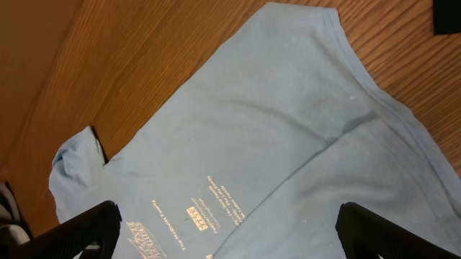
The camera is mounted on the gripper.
Is the cloth near (x=279, y=139) located on the left relative to the gripper in this image? No
depth from camera for the cloth near (x=279, y=139) 11.7 inches
